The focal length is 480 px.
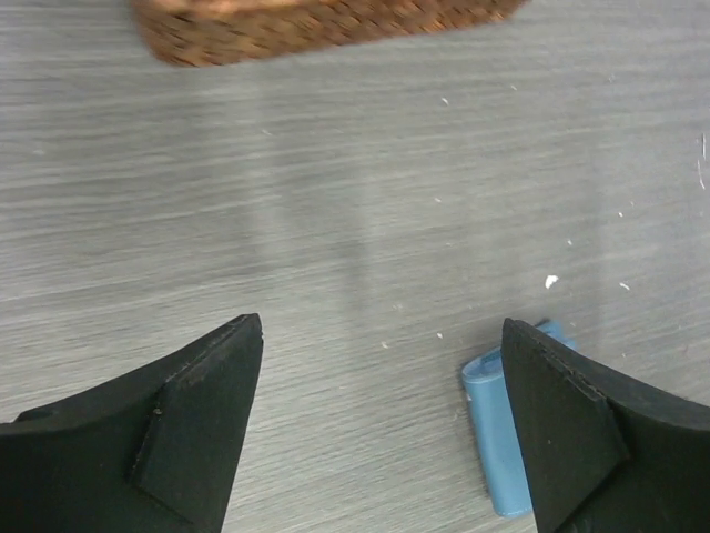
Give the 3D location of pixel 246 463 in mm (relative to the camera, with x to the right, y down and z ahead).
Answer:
(-57, 104, 257)

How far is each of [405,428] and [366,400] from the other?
0.03 metres

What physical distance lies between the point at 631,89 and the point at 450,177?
0.14 m

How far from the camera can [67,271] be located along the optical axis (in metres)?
0.22

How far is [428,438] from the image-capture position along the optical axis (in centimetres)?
29.0

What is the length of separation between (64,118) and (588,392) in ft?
0.72

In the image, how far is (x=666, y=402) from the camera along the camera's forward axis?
2.99 inches

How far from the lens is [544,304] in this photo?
29.9 cm

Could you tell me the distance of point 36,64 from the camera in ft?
0.65

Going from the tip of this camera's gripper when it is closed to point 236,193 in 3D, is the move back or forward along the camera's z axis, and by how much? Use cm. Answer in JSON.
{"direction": "forward", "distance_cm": 8.2}

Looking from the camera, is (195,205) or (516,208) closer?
(195,205)

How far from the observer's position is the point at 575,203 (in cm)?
29.2

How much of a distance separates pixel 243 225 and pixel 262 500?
150 mm

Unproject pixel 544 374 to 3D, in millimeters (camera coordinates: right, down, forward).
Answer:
(43, 25, 105)

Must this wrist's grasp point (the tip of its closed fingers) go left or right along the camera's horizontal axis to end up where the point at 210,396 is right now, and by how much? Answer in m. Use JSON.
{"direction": "left", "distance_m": 0.039}

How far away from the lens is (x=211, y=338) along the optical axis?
0.404 ft

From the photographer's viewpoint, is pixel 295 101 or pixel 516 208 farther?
pixel 516 208

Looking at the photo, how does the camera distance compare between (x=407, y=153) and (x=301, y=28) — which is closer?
(x=301, y=28)

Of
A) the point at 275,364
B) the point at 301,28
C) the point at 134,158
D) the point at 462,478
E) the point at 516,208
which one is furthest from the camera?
the point at 462,478

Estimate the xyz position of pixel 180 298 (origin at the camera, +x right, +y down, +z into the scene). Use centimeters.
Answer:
(-8.2, 1.5, 23.2)

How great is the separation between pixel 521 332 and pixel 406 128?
155 millimetres

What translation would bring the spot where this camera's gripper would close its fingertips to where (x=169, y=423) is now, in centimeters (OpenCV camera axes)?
(-4.1, 1.0, -6.0)

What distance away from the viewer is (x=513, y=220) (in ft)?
0.92

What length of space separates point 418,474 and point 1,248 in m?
0.25

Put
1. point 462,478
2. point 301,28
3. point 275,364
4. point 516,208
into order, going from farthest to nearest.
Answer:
point 462,478, point 516,208, point 275,364, point 301,28

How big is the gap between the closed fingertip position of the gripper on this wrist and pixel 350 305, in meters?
0.11

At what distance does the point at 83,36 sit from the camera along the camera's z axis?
202 mm
